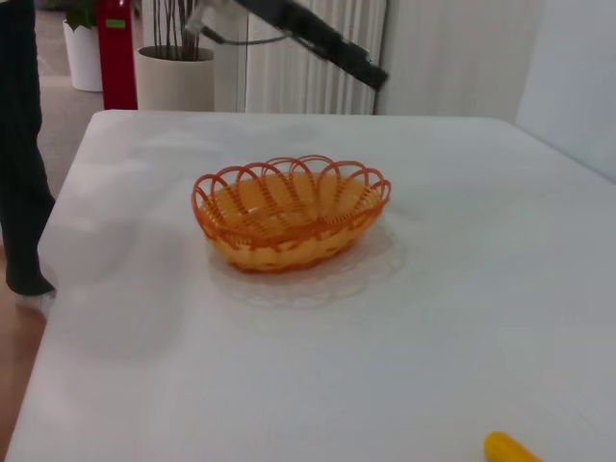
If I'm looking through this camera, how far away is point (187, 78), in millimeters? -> 2239
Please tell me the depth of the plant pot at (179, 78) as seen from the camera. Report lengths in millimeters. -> 2243
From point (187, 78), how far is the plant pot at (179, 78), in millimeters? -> 31
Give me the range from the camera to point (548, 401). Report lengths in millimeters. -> 332
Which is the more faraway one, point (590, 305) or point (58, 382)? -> point (590, 305)
